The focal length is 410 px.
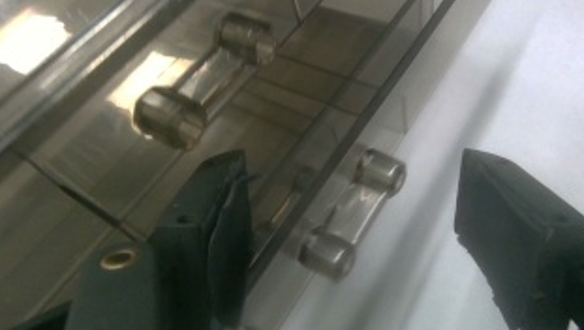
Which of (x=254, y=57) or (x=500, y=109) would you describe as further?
(x=500, y=109)

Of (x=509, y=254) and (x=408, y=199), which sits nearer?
(x=509, y=254)

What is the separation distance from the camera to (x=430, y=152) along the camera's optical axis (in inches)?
6.40

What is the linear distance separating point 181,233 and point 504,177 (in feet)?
0.206

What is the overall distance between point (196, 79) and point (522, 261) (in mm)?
72

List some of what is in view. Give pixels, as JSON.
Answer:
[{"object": "drawer handle", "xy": [352, 212]}]

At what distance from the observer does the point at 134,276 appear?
2.43 inches

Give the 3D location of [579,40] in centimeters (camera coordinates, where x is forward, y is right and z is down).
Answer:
(17.4, 12.9, -5.6)

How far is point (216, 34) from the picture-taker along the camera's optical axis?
0.091 meters

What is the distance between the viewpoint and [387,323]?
0.436 ft

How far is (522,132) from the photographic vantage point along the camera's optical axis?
157 mm

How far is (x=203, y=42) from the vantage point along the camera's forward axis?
0.298 ft

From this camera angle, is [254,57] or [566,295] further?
[254,57]

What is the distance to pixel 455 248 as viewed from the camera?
5.53 inches

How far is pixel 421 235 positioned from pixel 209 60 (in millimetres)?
98

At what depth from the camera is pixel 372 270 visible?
0.470 ft

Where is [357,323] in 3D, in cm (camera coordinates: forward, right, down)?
(13.5, 2.2, 5.3)

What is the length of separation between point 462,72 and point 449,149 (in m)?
0.043
